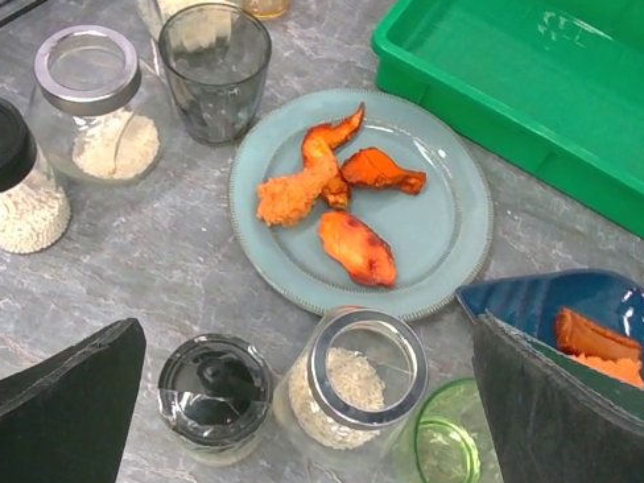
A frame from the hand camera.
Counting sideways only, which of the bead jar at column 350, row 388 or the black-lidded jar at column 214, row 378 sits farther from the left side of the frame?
the bead jar
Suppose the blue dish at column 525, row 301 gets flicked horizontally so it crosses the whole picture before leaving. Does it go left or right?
left
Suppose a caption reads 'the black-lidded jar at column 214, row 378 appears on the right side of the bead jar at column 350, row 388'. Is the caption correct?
no
